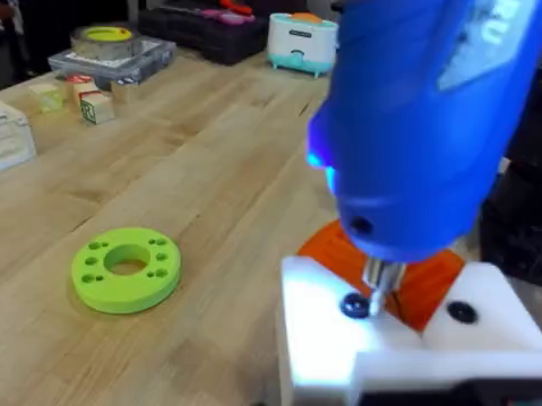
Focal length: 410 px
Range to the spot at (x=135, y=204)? 0.442 m
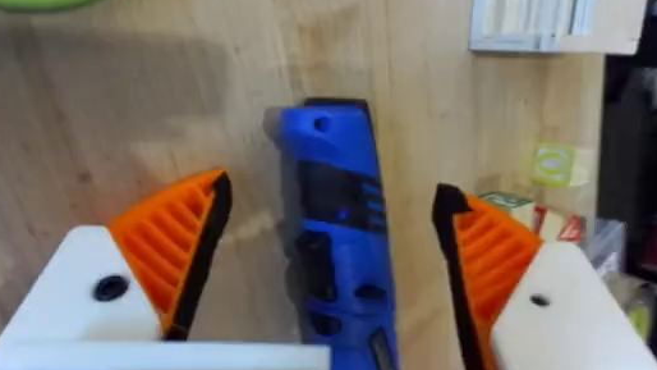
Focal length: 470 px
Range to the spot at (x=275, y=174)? 0.218 m
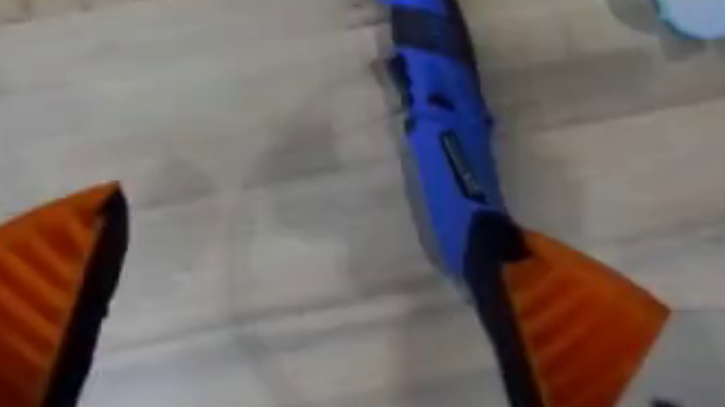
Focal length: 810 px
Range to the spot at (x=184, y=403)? 0.526 m
